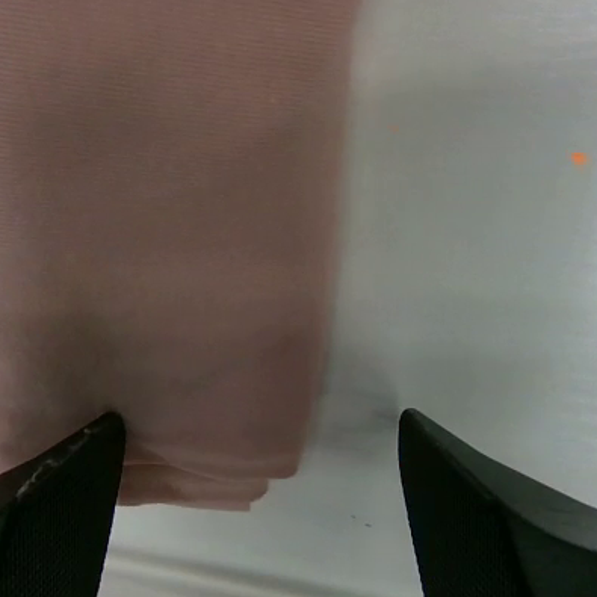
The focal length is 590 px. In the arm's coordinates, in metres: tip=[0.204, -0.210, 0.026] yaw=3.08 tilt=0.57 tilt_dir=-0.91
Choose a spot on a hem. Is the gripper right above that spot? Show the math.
Hem: at (201, 470)
Where the gripper would land: (262, 414)
Gap right in the picture ≈ -0.015 m
Gap up in the picture ≈ -0.018 m
Picture right, in the arm's axes = (cos(yaw), sin(yaw)) = (cos(3.08), sin(3.08)) = (-0.998, 0.062)
Picture up, in the arm's axes = (-sin(yaw), cos(yaw)) = (-0.062, -0.998)
Move = gap right × picture right + gap up × picture up = -0.015 × (-0.998, 0.062) + (-0.018) × (-0.062, -0.998) = (0.016, 0.017) m
Goal = tip + move = (0.204, -0.210) + (0.016, 0.017) = (0.220, -0.193) m
Length of the move = √(0.016² + 0.017²) = 0.023 m
Lined up (within 0.02 m)? 0.023 ≥ 0.02, so no
